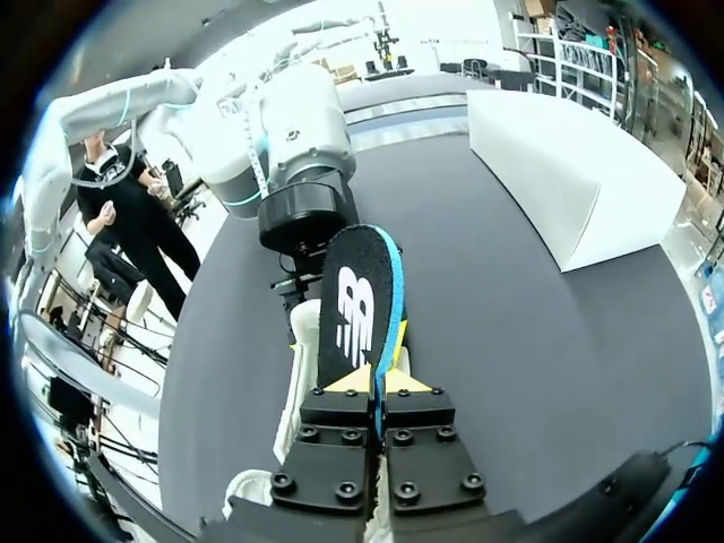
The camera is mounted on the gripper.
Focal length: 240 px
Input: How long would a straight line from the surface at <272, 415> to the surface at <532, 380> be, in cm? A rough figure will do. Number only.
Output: 29
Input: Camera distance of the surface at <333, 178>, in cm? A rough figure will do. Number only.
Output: 19
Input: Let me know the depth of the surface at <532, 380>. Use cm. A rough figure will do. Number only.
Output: 18
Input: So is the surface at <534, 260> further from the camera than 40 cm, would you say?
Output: no
